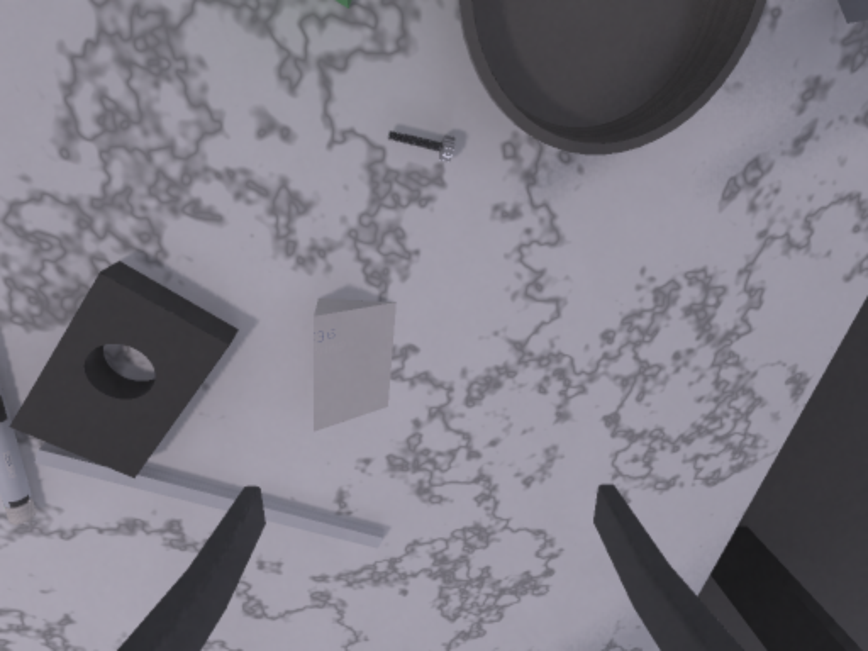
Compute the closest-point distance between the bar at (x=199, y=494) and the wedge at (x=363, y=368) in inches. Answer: 3.2 inches
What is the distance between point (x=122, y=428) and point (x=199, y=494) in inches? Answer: 2.6 inches
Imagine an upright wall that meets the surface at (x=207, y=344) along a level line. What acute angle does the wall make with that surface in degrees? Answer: 88 deg
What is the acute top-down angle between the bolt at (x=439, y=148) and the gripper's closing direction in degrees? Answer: 13 deg
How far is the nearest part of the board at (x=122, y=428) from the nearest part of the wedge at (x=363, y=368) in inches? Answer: 1.7 inches
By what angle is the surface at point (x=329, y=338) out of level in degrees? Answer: 31 deg
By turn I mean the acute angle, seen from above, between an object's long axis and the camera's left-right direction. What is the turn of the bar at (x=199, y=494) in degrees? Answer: 28 deg
